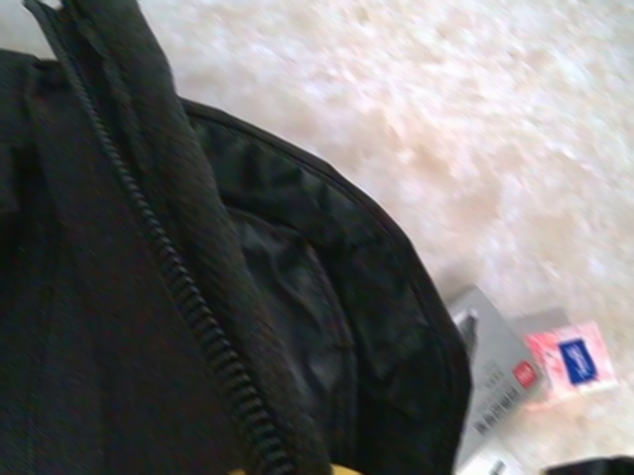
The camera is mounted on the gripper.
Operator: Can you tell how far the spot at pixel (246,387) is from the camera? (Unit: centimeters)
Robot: 7.7 cm.
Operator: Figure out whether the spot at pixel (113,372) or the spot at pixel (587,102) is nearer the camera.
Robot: The spot at pixel (113,372).
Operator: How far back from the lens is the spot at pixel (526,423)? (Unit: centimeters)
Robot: 45.9 cm.
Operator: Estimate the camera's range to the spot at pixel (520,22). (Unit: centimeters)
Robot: 59.7 cm.
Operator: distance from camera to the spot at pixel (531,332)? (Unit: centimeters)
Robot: 48.7 cm.
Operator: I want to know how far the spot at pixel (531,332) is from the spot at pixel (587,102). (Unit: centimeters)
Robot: 25.1 cm.
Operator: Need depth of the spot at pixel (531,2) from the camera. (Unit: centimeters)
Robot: 61.2 cm.
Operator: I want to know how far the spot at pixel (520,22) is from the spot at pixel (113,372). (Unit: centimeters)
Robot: 50.1 cm.
